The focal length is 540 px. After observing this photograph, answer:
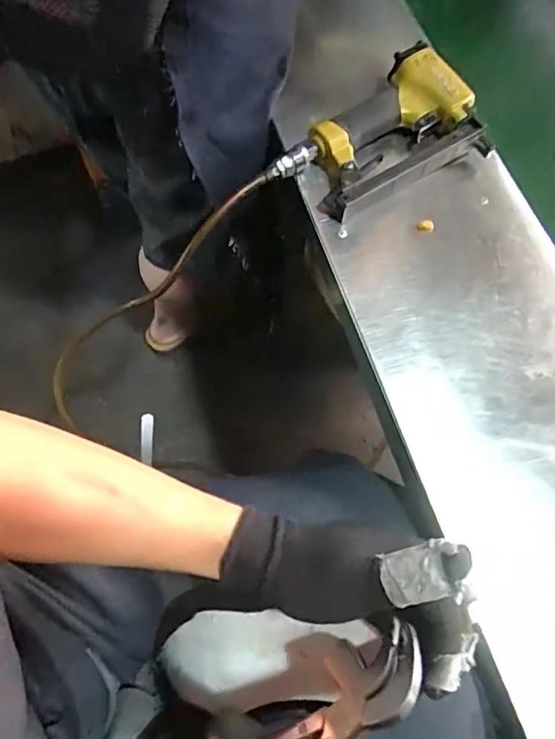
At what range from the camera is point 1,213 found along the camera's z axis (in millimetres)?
1473

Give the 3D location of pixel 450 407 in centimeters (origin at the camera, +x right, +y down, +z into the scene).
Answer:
(15.1, 3.3, 47.0)

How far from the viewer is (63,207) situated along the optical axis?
1438 mm

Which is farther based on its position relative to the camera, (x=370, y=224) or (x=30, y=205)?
(x=30, y=205)

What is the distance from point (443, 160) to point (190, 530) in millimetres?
460

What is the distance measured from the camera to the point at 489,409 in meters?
0.470

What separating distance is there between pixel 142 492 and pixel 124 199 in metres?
1.245

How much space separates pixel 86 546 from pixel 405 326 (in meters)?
0.332

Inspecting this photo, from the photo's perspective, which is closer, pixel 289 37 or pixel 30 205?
pixel 289 37

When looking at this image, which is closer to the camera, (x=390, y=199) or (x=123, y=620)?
(x=123, y=620)

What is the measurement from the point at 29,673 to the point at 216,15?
1.992 feet

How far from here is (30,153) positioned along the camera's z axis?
1.280 metres

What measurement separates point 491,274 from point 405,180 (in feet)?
0.433

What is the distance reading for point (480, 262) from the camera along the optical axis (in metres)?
0.536

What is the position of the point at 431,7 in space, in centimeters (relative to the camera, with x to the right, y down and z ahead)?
(29.8, -69.8, 104.0)

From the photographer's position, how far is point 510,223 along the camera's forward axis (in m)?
0.556

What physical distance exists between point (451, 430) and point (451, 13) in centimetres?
98.0

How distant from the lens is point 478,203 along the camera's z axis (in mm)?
561

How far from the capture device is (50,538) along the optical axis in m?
0.315

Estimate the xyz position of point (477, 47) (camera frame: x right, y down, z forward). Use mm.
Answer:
(422, -681, 1140)

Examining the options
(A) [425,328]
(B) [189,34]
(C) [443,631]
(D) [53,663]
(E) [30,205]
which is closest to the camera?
(C) [443,631]

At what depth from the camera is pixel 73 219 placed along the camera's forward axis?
1.463 metres

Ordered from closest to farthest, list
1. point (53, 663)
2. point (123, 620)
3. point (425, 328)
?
point (53, 663) < point (123, 620) < point (425, 328)
